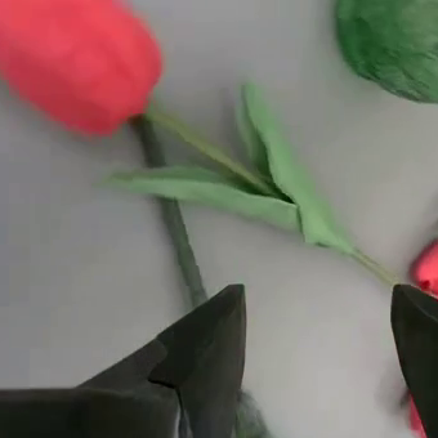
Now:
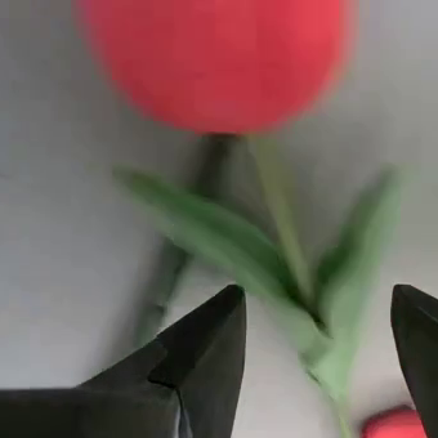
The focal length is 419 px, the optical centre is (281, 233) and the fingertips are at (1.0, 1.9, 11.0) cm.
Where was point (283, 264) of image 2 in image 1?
[237, 179]
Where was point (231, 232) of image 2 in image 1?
[191, 173]
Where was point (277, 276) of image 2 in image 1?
[237, 187]
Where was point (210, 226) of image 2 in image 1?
[173, 177]
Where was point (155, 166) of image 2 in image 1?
[120, 162]
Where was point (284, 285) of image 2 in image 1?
[246, 190]
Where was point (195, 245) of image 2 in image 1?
[172, 195]
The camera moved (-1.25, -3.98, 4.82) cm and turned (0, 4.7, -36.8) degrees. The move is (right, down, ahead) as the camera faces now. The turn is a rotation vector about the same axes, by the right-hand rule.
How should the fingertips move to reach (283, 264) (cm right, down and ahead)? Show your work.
In image 1: (237, 179)
Lens distortion: small
Corrected for the turn = (237, 179) rotated by (0, -4.7, 36.8) degrees = (246, 152)
Parallax in y = 152 - 264 = -112 px
Pixels from centre = 152 - 233 = -81 px
Depth = (focal length · move down - pixels from centre · move ahead) / parallax = (419 · (-3.98) - (-81) · 4.82) / (-112) = (-1667.62 - (-390.42)) / (-112) = -1277.2 / (-112) = 11.4 cm
Right of the camera = (x - centre x) · depth / focal length = (283 - 281) · 11.4 / 419 = 0.1 cm
Down from the camera = (y - centre y) · depth / focal length = (264 - 233) · 11.4 / 419 = 0.8 cm
Offset = (right, down, depth) - fingertips = (0.1, 0.8, 11.4) - (1.0, 1.9, 11.0) = (-0.9, -1.1, 0.4) cm
Between the fingers? maybe
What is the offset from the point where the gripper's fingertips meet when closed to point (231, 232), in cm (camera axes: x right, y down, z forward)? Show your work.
In image 1: (191, 173)
Lens distortion: small
Corrected for the turn = (191, 173) rotated by (0, -4.7, 36.8) degrees = (212, 119)
Parallax in y = 119 - 232 = -113 px
Pixels from centre = 119 - 233 = -114 px
Depth = (focal length · move down - pixels from centre · move ahead) / parallax = (419 · (-3.98) - (-114) · 4.82) / (-113) = (-1667.62 - (-549.48)) / (-113) = -1118.14 / (-113) = 9.9 cm
Right of the camera = (x - centre x) · depth / focal length = (231 - 281) · 9.9 / 419 = -1.2 cm
Down from the camera = (y - centre y) · depth / focal length = (232 - 233) · 9.9 / 419 = 0.0 cm
Offset = (right, down, depth) - fingertips = (-1.2, 0.0, 9.9) - (1.0, 1.9, 11.0) = (-2.2, -1.9, -1.1) cm
Between the fingers? no
